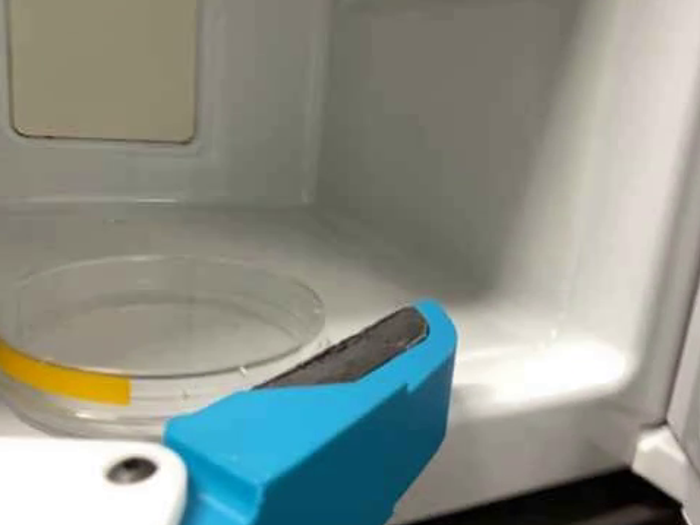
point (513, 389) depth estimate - 19.0 cm
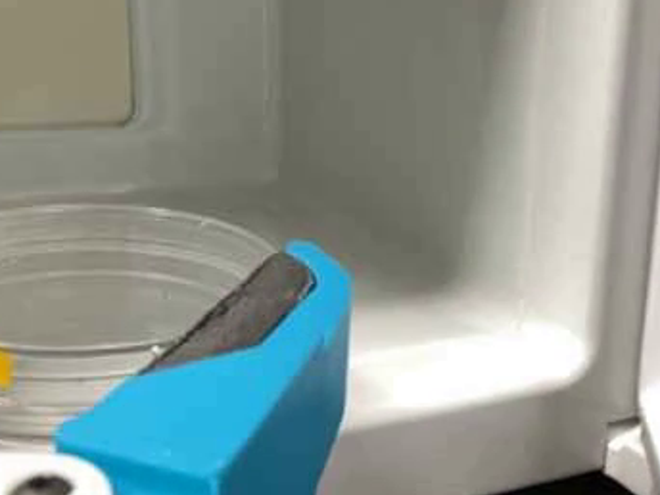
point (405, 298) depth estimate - 28.5 cm
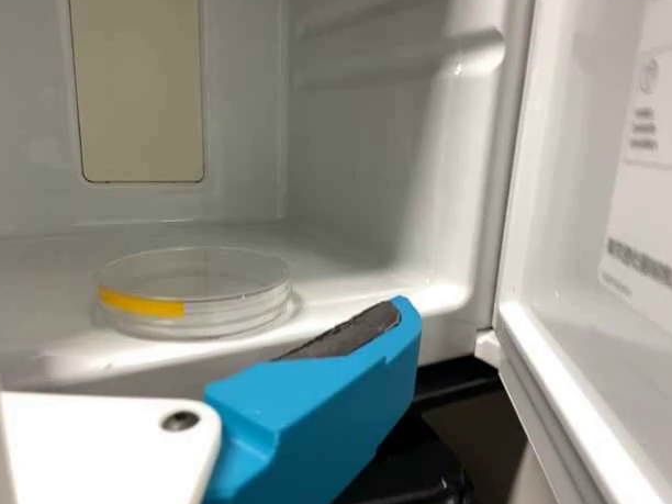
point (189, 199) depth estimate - 40.7 cm
